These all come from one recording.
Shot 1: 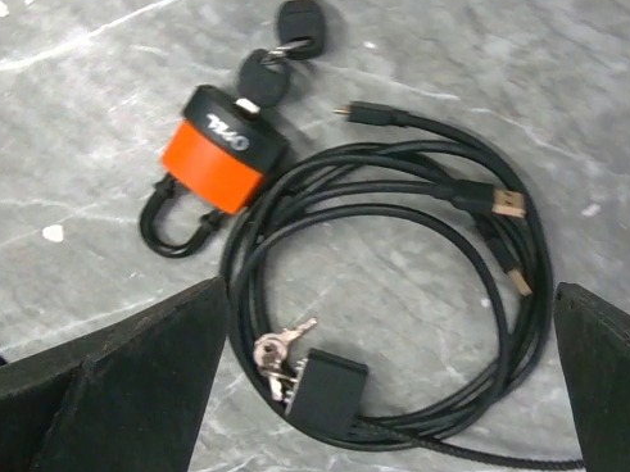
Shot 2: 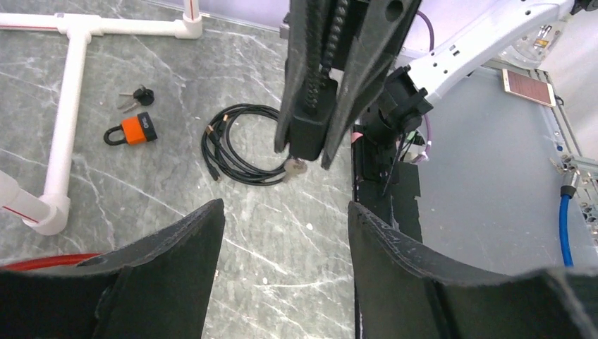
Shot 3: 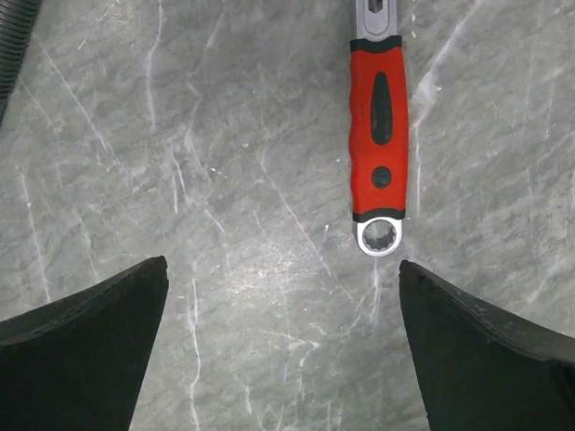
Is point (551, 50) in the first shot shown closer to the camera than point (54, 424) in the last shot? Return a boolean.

false

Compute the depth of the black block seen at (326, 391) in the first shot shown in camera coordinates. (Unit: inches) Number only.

10.6

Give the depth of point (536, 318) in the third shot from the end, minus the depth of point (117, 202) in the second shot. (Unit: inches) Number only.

-7.0

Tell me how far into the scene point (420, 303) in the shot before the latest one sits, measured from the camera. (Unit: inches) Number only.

2.4

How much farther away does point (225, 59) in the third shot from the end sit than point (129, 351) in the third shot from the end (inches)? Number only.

6.3

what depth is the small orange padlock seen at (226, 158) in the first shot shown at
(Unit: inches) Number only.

10.0

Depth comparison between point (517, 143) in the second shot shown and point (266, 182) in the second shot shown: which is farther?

point (517, 143) in the second shot shown

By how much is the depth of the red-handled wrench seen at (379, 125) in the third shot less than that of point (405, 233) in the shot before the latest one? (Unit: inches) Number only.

10.8

